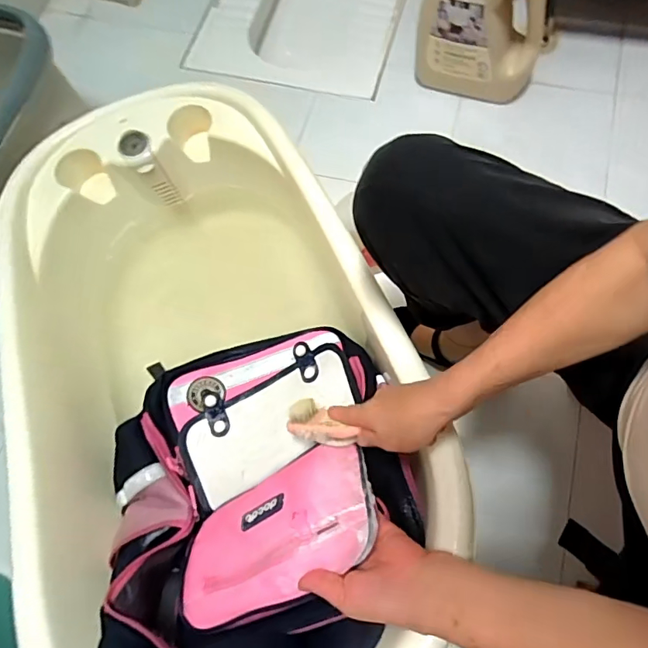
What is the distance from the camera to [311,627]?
431mm

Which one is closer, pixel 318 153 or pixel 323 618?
pixel 323 618

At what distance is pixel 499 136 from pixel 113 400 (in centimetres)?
86.4

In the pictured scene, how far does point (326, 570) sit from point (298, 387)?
23.2 centimetres

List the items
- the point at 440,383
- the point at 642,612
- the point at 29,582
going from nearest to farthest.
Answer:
the point at 642,612 → the point at 440,383 → the point at 29,582

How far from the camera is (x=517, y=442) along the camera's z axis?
70.1 centimetres

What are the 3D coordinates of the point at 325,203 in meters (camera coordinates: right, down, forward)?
(0.004, -0.157, 0.614)

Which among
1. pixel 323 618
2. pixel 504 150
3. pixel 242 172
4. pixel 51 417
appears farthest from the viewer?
pixel 504 150

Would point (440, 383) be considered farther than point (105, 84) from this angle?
No

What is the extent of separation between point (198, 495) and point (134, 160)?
1.602 feet

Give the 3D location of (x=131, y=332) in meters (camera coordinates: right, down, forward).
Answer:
(-0.298, 0.012, 0.785)

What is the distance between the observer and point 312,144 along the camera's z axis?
38.68 inches

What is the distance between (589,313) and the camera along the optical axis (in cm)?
30.7

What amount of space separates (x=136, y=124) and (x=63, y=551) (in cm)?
59.9

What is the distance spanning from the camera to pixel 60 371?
692mm

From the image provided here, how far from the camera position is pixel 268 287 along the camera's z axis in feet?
2.711

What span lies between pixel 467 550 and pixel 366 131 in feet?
2.725

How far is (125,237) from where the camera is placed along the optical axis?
0.795 meters

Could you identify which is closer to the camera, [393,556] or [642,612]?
[642,612]

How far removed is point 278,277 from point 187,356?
7.68 inches

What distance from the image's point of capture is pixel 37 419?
641 mm

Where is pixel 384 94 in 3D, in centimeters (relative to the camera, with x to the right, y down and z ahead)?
(12.8, -47.5, 96.2)

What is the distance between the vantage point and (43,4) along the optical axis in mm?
1071
